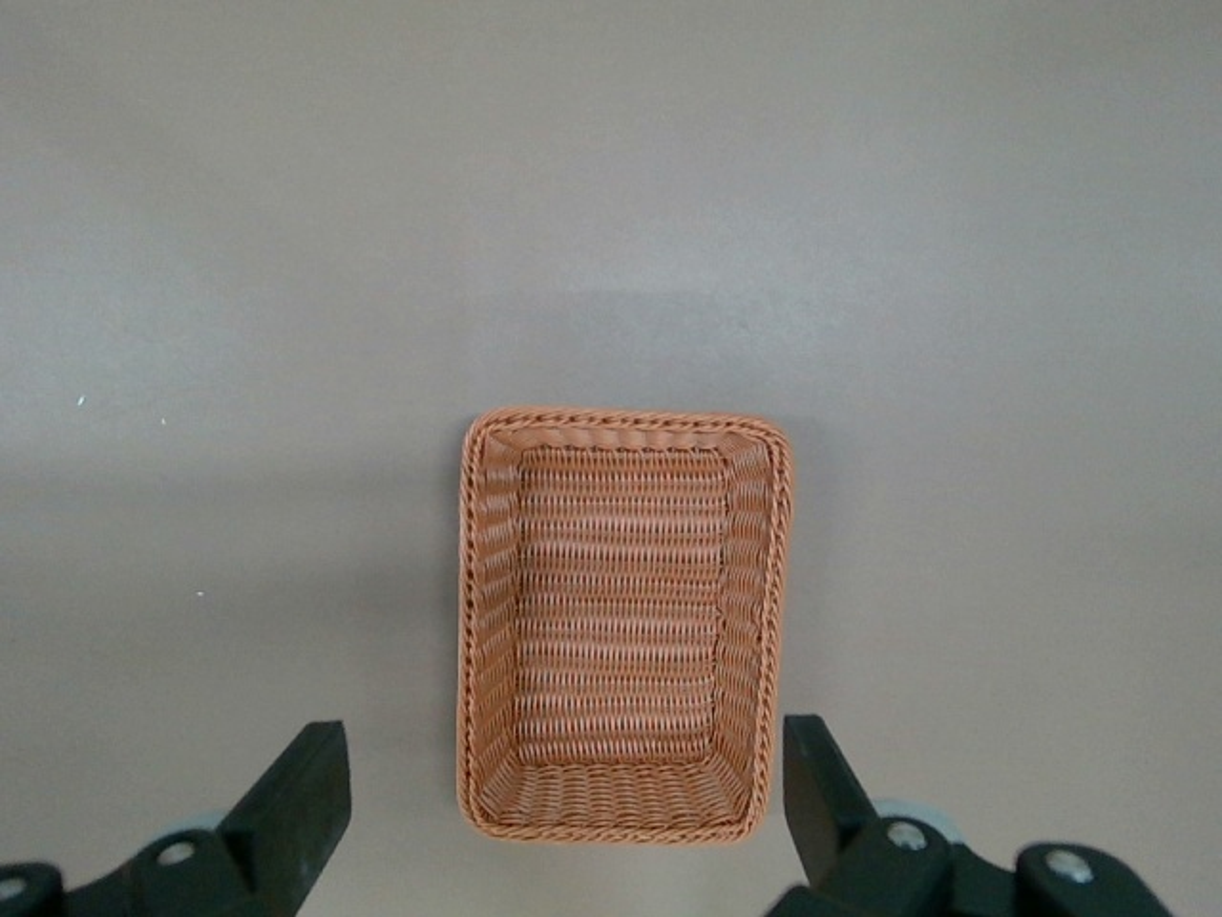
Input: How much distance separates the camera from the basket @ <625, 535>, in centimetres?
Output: ~60.6 centimetres
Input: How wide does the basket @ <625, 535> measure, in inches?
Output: ~9.4 inches
